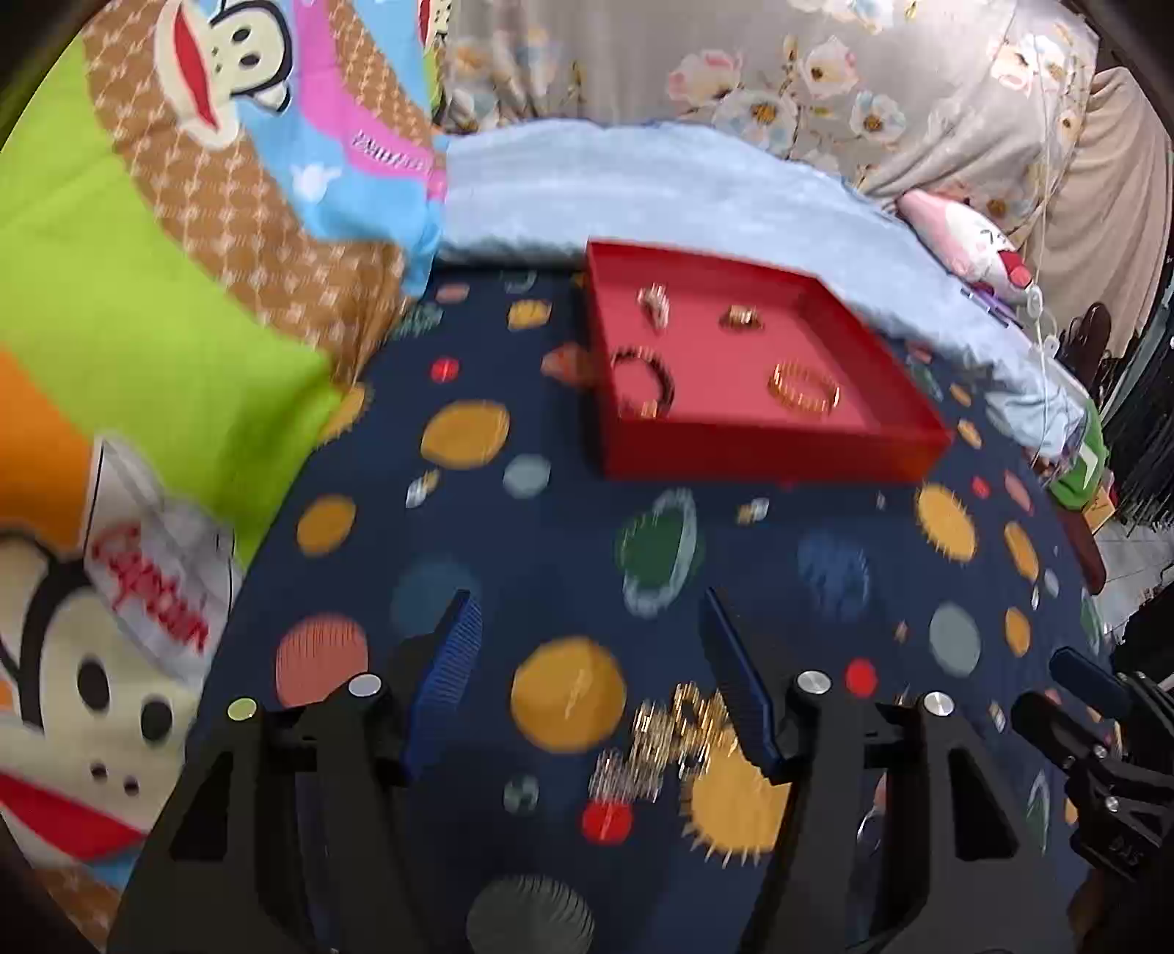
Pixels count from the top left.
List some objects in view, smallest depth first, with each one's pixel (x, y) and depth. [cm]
1. gold ring: [788, 395], 31.0 cm
2. gold ring: [737, 317], 36.6 cm
3. red box: [720, 326], 37.1 cm
4. light blue blanket: [530, 194], 45.4 cm

